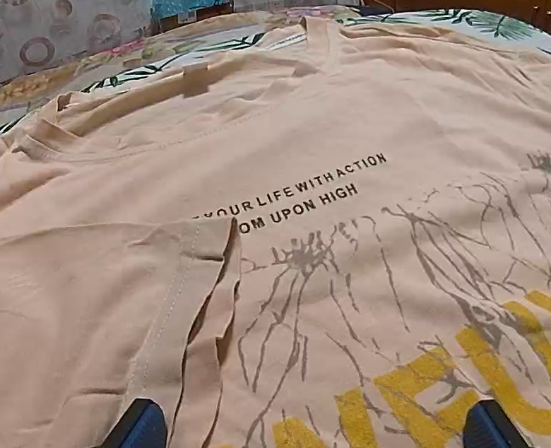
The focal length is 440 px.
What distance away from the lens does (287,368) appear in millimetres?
121

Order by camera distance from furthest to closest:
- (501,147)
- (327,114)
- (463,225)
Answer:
1. (327,114)
2. (501,147)
3. (463,225)

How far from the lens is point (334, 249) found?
152mm

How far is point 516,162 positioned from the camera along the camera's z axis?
0.604ft

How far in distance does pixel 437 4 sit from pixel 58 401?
186.2cm

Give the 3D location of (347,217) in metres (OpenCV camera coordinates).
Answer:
(0.027, -0.002, 0.163)

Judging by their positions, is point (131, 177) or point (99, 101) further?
point (99, 101)

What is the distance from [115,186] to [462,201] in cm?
14.9

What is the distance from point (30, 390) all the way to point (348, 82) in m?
0.22

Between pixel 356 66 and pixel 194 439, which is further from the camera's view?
pixel 356 66

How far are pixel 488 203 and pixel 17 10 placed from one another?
1.94 m

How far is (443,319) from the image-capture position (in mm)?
128

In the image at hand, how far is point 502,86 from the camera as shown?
24.2cm

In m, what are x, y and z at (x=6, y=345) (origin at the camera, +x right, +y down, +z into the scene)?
(-0.097, 0.038, 0.130)

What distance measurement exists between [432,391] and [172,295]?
3.45 inches

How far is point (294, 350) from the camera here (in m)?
0.12

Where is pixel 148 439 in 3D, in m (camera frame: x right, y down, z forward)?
(-0.032, 0.051, 0.094)

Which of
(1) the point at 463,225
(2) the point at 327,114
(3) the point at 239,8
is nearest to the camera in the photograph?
(1) the point at 463,225

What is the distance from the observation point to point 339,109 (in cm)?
22.2

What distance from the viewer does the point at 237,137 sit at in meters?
0.21

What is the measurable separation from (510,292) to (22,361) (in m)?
0.17

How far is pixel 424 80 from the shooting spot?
0.805ft

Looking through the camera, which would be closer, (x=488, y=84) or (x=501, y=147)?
(x=501, y=147)
